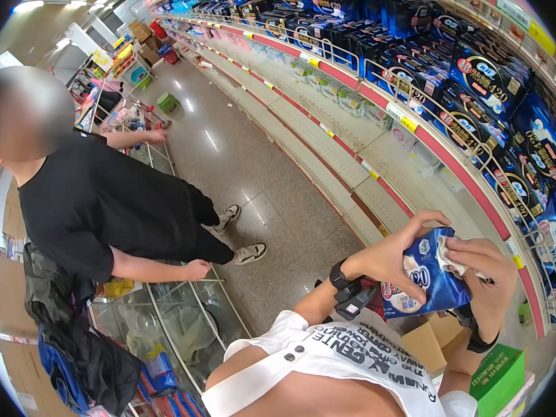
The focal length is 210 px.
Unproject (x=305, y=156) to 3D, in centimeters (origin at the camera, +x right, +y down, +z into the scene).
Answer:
(18.6, -35.3, 140.6)

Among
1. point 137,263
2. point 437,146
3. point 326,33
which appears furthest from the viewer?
point 137,263

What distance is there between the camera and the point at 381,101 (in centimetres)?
37.2

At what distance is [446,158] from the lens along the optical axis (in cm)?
30.3

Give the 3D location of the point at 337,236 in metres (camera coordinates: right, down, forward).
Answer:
(0.401, 0.190, 1.394)

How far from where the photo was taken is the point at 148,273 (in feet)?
1.85

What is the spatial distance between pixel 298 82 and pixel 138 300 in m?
1.57

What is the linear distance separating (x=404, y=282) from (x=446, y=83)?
0.34 m

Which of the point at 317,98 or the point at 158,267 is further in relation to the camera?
the point at 317,98

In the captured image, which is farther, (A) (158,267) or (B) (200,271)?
(B) (200,271)

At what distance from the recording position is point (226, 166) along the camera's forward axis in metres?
1.86

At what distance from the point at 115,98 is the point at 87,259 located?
7.556ft

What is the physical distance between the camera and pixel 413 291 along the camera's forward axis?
0.20 meters

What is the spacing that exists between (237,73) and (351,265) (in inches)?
70.18

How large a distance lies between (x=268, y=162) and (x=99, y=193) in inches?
57.04

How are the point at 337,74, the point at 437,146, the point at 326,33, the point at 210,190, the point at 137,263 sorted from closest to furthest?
the point at 437,146
the point at 326,33
the point at 337,74
the point at 137,263
the point at 210,190

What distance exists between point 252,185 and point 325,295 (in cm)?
148.1

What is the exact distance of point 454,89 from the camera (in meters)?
0.22

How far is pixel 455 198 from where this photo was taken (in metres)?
0.53

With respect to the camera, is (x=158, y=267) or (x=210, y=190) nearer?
(x=158, y=267)

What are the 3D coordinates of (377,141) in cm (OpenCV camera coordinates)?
(34.8, -23.0, 65.6)

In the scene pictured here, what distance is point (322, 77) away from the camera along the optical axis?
72.2 cm

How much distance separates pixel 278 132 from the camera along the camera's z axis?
153.8 cm
